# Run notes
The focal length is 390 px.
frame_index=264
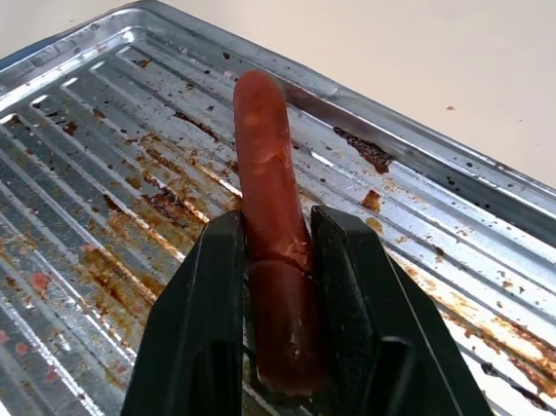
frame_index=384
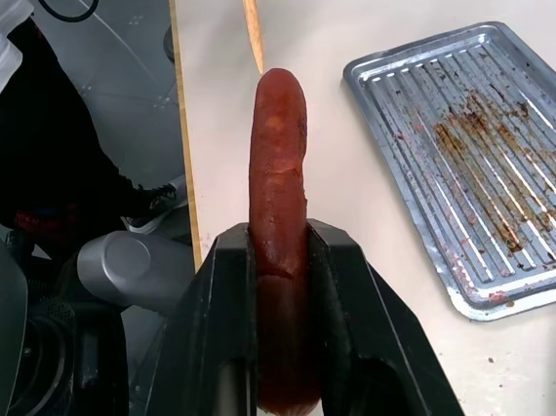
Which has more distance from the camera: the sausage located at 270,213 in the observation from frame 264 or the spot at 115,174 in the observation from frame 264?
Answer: The spot at 115,174 in the observation from frame 264.
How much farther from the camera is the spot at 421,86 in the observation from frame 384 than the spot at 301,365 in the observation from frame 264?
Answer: 22.8 cm.
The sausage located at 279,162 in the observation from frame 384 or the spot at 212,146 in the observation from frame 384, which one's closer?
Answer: The sausage located at 279,162 in the observation from frame 384.
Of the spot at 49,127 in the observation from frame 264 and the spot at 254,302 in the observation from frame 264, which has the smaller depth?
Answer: The spot at 254,302 in the observation from frame 264.
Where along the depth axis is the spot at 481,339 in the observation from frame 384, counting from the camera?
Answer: ~23.2 cm.
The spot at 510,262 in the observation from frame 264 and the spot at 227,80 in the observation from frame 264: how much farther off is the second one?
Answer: ~4.3 cm.
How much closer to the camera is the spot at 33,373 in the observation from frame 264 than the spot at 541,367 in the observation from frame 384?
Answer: 13.0 cm.
